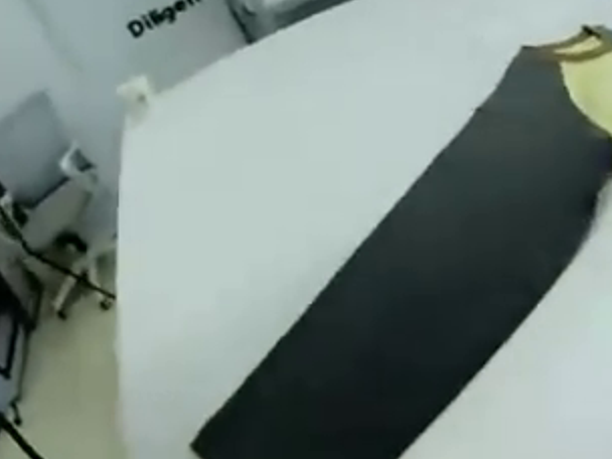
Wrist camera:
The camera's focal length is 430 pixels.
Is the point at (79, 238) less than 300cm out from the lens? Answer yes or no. Yes.
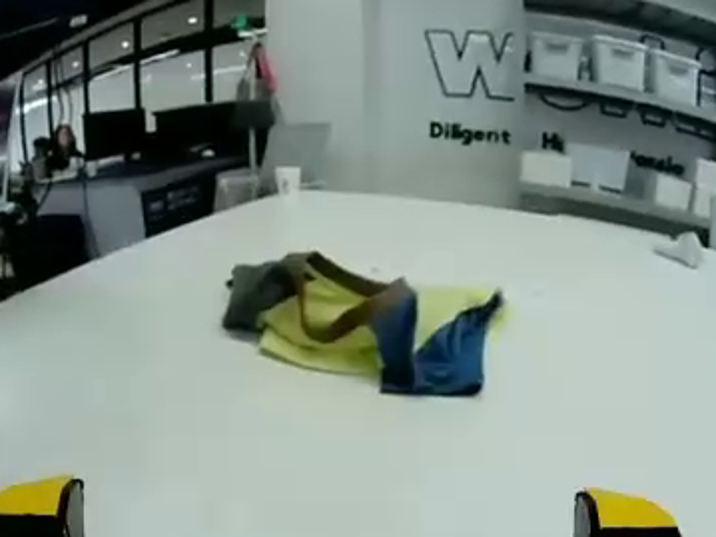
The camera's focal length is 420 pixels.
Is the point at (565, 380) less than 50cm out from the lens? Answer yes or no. Yes.
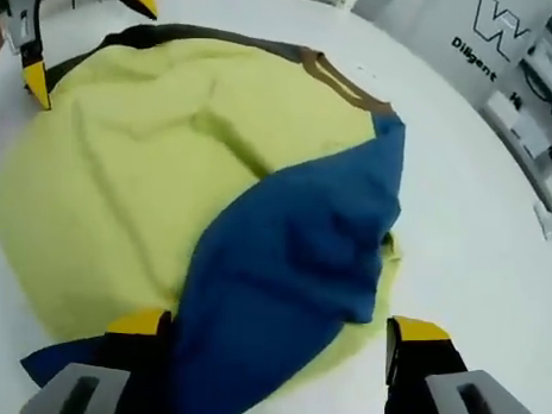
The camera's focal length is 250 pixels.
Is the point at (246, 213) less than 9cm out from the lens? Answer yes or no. No.
